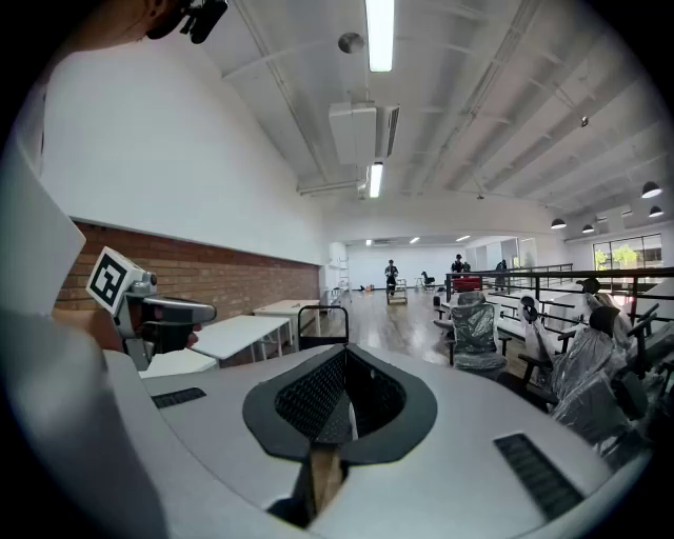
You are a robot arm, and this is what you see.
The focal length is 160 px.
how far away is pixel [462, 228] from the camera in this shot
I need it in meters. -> Roughly 3.93 metres from the viewpoint.
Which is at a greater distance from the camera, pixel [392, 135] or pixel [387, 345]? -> Pixel [387, 345] is the farther one.
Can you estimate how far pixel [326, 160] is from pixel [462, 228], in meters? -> Around 4.09 metres, point to point.
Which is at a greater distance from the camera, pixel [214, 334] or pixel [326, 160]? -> That's pixel [326, 160].
